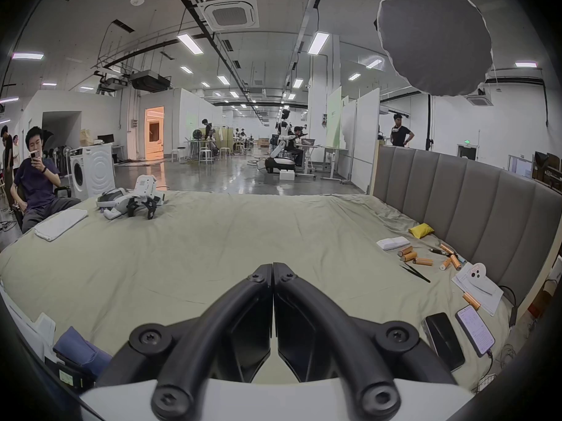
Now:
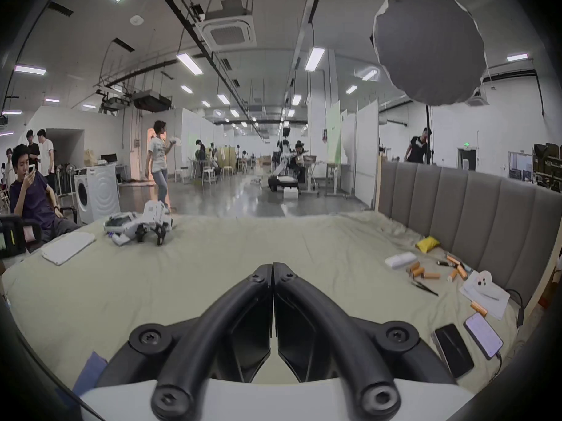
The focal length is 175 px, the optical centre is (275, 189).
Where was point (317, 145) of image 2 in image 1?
[316, 130]
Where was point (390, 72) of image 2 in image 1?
[393, 58]
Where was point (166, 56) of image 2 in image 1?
[166, 36]
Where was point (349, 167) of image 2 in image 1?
[347, 152]
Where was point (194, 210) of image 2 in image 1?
[189, 188]
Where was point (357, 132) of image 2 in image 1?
[357, 118]
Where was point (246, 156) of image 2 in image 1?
[244, 138]
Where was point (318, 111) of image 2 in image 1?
[319, 95]
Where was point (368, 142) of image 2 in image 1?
[367, 128]
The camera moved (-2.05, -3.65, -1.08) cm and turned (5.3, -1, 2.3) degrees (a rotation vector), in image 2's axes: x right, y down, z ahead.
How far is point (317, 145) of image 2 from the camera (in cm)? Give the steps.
Same point in image 1: (316, 130)
Lens distortion: small
With the camera's turn undone = (316, 130) rotated by (-5.3, 1, -2.3) degrees = (316, 146)
Shift in x = 316 − 317 = -1 px, too small to triangulate
Estimated depth ≈ 559.6 cm
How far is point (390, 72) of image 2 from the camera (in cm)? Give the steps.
Same point in image 1: (393, 58)
Lens distortion: too large to triangulate
Estimated depth ≈ 79.0 cm
